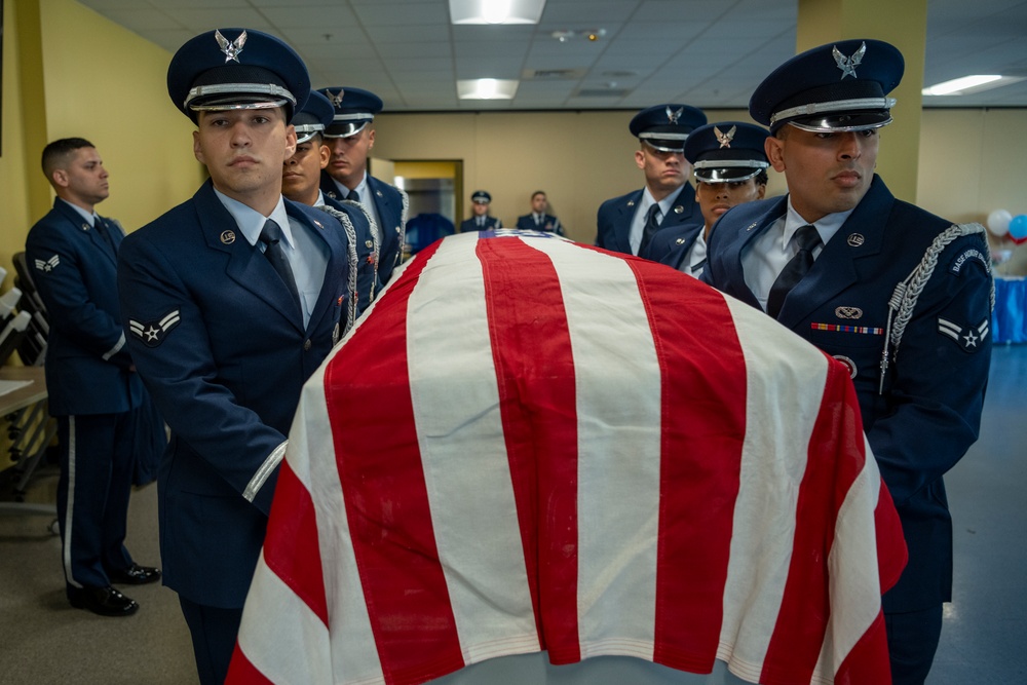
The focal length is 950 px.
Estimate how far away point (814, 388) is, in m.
1.401
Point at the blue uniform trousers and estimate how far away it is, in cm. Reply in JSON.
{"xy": [96, 494], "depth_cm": 322.6}
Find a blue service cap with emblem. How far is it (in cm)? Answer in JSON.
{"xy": [831, 87], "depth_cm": 189.1}
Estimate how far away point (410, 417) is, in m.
1.382
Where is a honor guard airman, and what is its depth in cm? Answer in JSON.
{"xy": [90, 380], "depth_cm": 322.9}
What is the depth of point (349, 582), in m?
1.401
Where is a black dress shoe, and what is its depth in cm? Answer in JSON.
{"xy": [102, 601], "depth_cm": 317.8}
